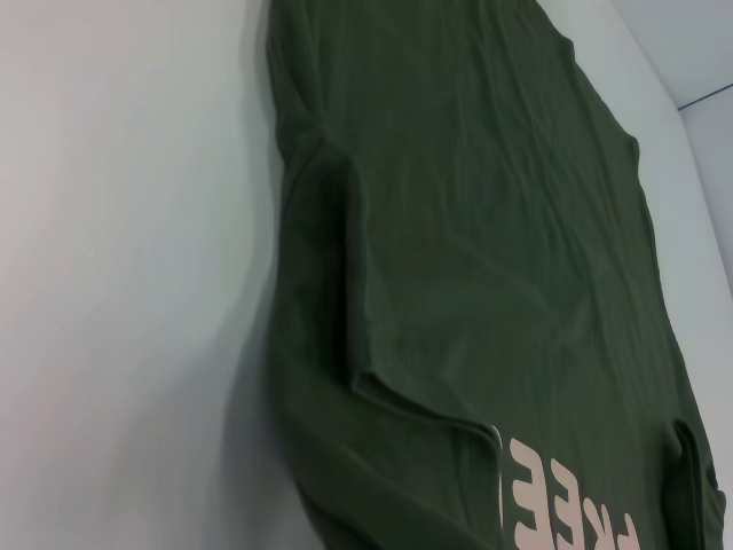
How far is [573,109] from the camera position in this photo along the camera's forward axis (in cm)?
64.3

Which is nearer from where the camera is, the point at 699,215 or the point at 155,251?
the point at 155,251

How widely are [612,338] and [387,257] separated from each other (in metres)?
0.272

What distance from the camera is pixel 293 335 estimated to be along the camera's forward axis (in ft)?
0.780

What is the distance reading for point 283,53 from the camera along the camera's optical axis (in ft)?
0.968

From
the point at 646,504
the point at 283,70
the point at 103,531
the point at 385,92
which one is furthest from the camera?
the point at 646,504

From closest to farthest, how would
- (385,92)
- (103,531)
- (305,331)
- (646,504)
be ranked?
1. (103,531)
2. (305,331)
3. (385,92)
4. (646,504)

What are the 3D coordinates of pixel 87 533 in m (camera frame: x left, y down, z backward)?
(0.064, 0.060, -0.165)

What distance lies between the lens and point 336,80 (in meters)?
0.323

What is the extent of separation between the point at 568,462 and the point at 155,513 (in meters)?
0.270

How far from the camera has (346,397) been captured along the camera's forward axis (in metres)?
0.249

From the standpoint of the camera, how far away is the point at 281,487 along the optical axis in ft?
0.712

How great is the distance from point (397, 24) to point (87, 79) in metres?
0.234

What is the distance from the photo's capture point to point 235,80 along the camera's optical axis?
26.9 centimetres

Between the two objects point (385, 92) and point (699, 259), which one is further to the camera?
point (699, 259)

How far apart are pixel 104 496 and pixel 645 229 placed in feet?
2.110

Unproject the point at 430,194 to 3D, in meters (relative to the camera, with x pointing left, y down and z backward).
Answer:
(-0.037, -0.045, -0.363)

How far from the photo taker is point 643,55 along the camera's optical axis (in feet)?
3.543

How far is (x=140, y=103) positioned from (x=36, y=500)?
125 millimetres

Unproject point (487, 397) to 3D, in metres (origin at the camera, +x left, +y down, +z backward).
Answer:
(-0.063, 0.057, -0.340)

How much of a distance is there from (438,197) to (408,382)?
0.430 feet

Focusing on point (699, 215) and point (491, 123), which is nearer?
point (491, 123)

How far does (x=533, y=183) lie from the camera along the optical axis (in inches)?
19.43
